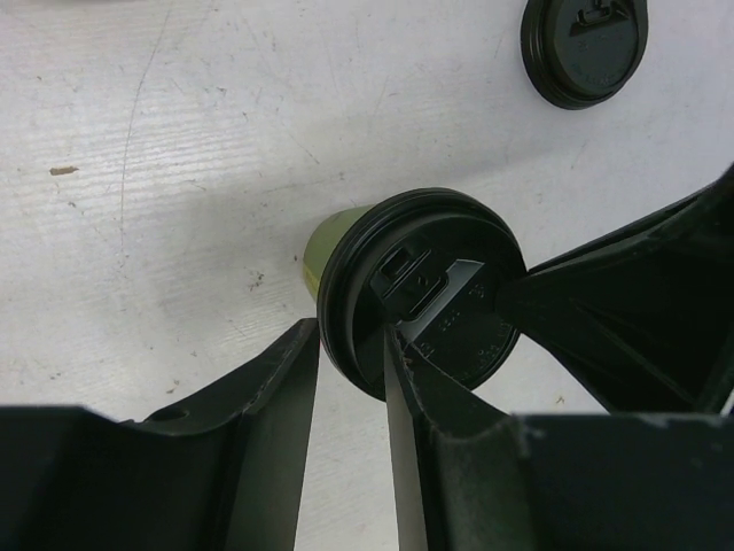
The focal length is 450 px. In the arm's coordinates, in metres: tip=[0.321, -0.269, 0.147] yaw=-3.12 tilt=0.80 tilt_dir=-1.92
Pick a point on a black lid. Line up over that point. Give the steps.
Black lid: pixel (582, 45)
Going straight down, the gripper lands at: (336, 321)
Gap right in the picture ≈ 0.191 m
Gap up in the picture ≈ 0.146 m
Picture right, in the arm's axes = (cos(yaw), sin(yaw)) = (cos(-3.12), sin(-3.12)) = (-1.000, -0.022)
Picture up, in the arm's axes = (-sin(yaw), cos(yaw)) = (0.022, -1.000)
Move = gap right × picture right + gap up × picture up = 0.191 × (-1.000, -0.022) + 0.146 × (0.022, -1.000) = (-0.188, -0.150) m
New position = tip + move = (0.321, -0.269) + (-0.188, -0.150) = (0.133, -0.419) m
Length of the move = √((-0.188)² + (-0.150)²) = 0.241 m
Lined up before moving (within 0.02 m)? 0.241 ≥ 0.02, so no
